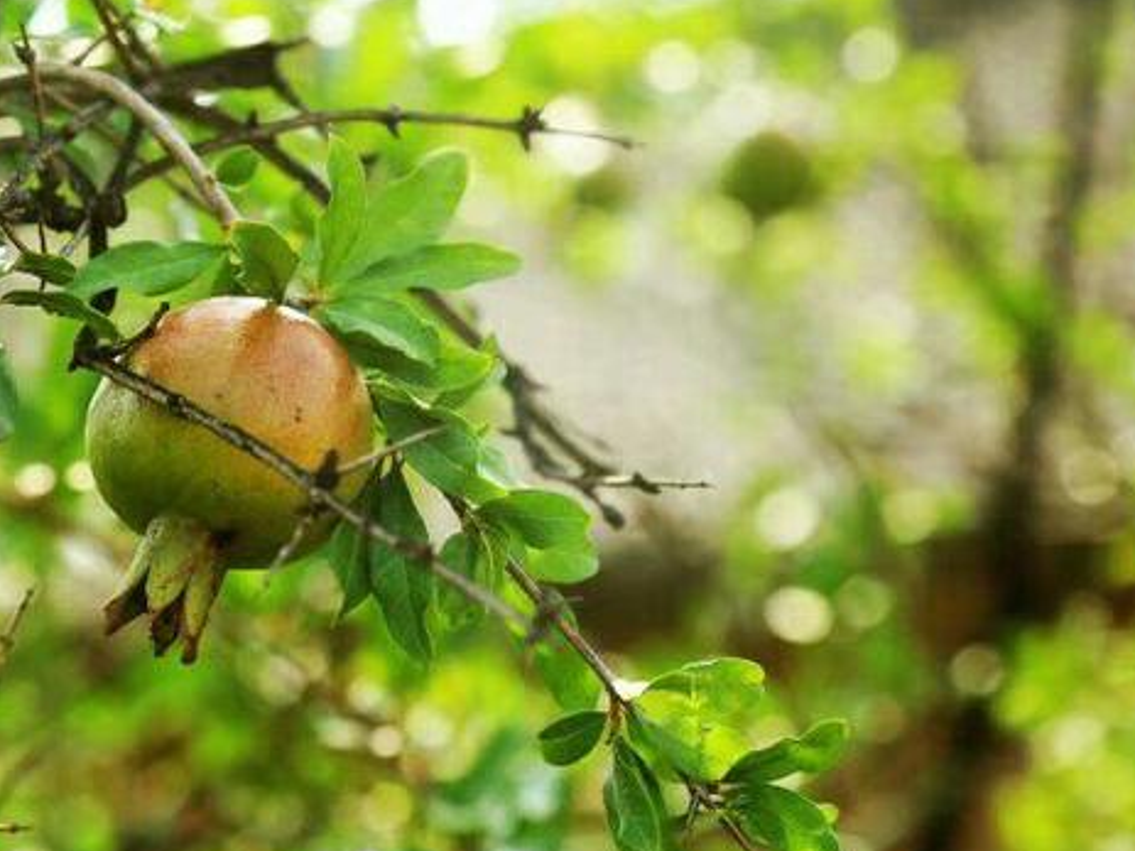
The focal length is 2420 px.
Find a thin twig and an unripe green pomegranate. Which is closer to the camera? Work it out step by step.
Thin twig: pixel (378, 118), depth ≈ 72.2 cm
Unripe green pomegranate: pixel (207, 469), depth ≈ 58.3 cm
Compare the depths: 58.3 < 72.2
Answer: unripe green pomegranate
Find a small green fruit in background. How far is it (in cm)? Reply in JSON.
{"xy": [770, 175], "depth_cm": 146.3}
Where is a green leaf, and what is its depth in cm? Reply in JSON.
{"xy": [400, 570], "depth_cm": 61.4}
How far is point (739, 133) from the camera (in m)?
1.481
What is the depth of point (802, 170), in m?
1.464
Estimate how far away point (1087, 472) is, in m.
1.539
